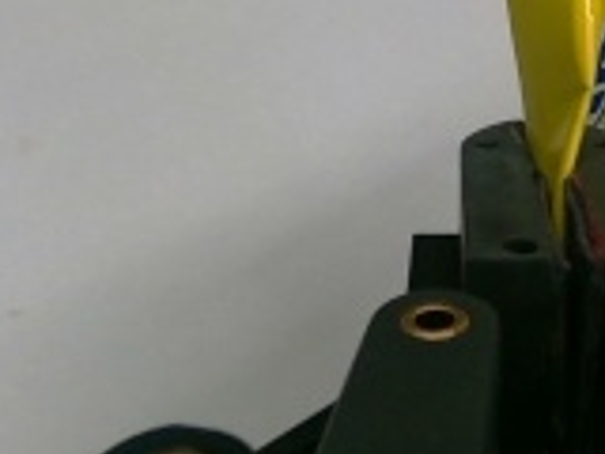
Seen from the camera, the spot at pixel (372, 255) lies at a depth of 298 millimetres.
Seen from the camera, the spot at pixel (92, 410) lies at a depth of 264 millimetres.
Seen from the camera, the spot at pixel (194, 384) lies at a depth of 269 millimetres.
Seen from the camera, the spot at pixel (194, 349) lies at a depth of 276 millimetres.
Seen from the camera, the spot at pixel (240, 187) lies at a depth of 314 millimetres.
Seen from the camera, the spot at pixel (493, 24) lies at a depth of 376 millimetres.
